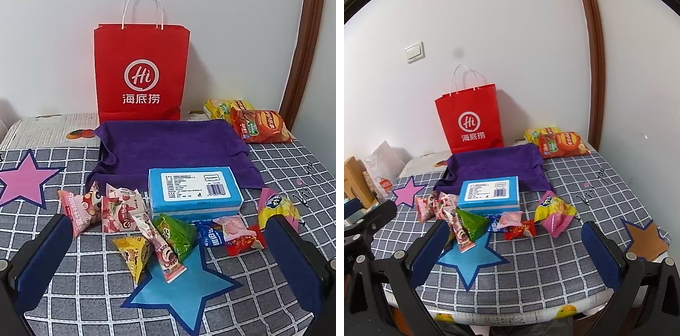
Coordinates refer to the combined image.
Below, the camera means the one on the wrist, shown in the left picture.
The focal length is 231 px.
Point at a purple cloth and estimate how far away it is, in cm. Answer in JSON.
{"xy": [173, 145], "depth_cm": 57.3}
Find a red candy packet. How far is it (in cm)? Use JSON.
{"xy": [243, 239], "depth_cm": 34.4}
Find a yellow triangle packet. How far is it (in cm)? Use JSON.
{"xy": [135, 254], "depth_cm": 28.8}
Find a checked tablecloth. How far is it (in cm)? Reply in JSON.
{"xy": [84, 301], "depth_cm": 25.2}
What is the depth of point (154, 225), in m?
0.343
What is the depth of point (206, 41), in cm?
64.0
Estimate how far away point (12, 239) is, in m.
0.310
